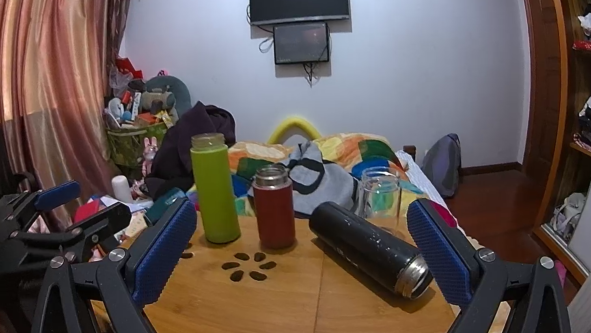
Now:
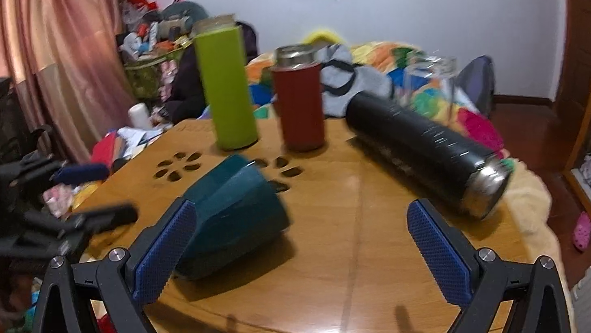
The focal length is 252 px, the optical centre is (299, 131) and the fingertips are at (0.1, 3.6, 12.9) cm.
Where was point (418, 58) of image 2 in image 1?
[371, 174]
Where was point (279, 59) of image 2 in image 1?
[261, 180]
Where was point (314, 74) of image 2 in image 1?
[287, 192]
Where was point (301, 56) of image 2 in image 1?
[277, 179]
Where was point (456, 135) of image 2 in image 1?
[392, 241]
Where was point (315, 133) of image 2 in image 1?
[287, 235]
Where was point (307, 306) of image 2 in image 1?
out of view
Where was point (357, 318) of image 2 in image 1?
out of view
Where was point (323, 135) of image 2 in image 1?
[294, 235]
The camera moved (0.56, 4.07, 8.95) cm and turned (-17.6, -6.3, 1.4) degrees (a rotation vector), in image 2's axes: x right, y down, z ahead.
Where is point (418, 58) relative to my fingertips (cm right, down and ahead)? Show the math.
Match in image 1: (371, 174)
Lens distortion: too large to triangulate
Estimated depth ≈ 27.7 cm
Right of the camera ≈ 14.7 cm
Down from the camera ≈ -8.9 cm
Offset = (right, down, depth) − fingertips = (14.7, -8.9, 27.7) − (0.1, 3.6, 12.9) = (14.6, -12.5, 14.8) cm
If I closed now, would that point be between the fingertips? no
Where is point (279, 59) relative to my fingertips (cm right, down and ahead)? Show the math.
Match in image 1: (261, 180)
Lens distortion: too large to triangulate
Estimated depth ≈ 28.6 cm
Right of the camera = (x − centre x) × depth / focal length = (279 − 299) × 28.6 / 252 = -2.3 cm
Down from the camera = (y − centre y) × depth / focal length = (59 − 131) × 28.6 / 252 = -8.2 cm
Offset = (right, down, depth) − fingertips = (-2.3, -8.2, 28.6) − (0.1, 3.6, 12.9) = (-2.4, -11.8, 15.7) cm
If I closed now, would that point be between the fingertips? no
